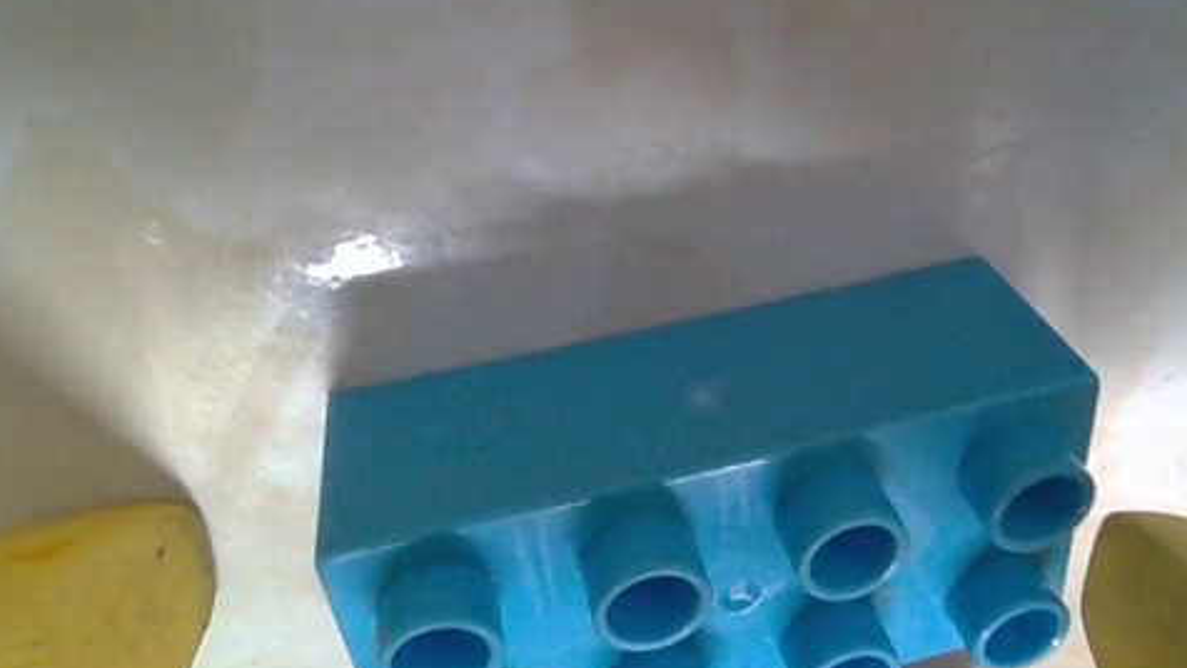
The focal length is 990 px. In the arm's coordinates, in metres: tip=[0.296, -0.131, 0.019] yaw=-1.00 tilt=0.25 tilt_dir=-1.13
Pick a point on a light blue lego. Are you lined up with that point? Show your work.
Light blue lego: pixel (701, 524)
Spot straight below the gripper: (642, 553)
Offset right in the image ~ 0.002 m
Offset up in the image ~ 0.014 m
Image right, in the arm's axes = (cos(yaw), sin(yaw)) = (cos(-1.00), sin(-1.00)) = (0.540, -0.841)
Image up, in the arm's axes = (-sin(yaw), cos(yaw)) = (0.841, 0.540)
Move = offset right * image right + offset up * image up = 0.002 * (0.540, -0.841) + 0.014 * (0.841, 0.540) = (0.013, 0.006) m
Goal = tip + move = (0.296, -0.131) + (0.013, 0.006) = (0.309, -0.125) m
Length of the move = sqrt(0.013**2 + 0.006**2) = 0.014 m
Lined up (within 0.02 m)? 0.014 < 0.02, so yes
